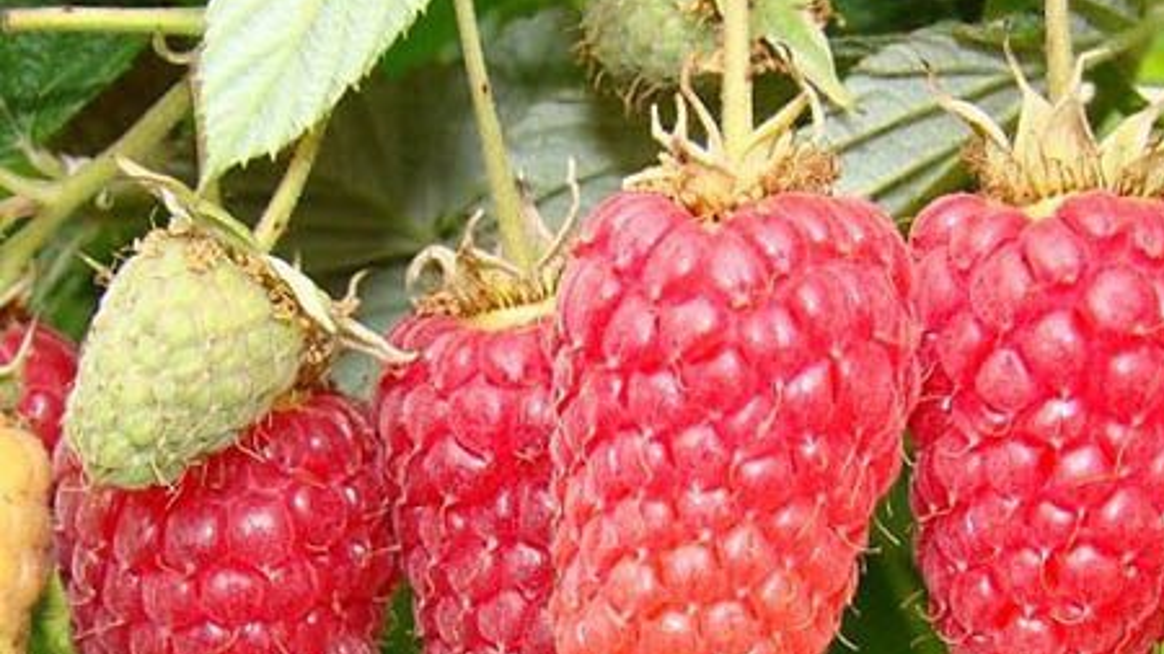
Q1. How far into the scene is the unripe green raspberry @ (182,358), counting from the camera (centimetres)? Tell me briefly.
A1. The z-distance from the camera to the unripe green raspberry @ (182,358) is 25.0 centimetres.

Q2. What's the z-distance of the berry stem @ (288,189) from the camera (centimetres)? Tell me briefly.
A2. The distance from the camera to the berry stem @ (288,189) is 26.2 centimetres.

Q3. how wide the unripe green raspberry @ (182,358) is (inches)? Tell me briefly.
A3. A gripper closing on the unripe green raspberry @ (182,358) needs an opening of about 0.5 inches.

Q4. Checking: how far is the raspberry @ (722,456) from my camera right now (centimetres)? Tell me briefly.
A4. Relative to the camera, the raspberry @ (722,456) sits at a depth of 24.2 centimetres.

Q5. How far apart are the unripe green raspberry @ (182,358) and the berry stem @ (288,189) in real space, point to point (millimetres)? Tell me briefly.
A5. The distance of the unripe green raspberry @ (182,358) from the berry stem @ (288,189) is about 17 millimetres.

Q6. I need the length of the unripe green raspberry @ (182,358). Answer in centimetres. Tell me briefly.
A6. The physical length of the unripe green raspberry @ (182,358) comes to roughly 1.7 centimetres.

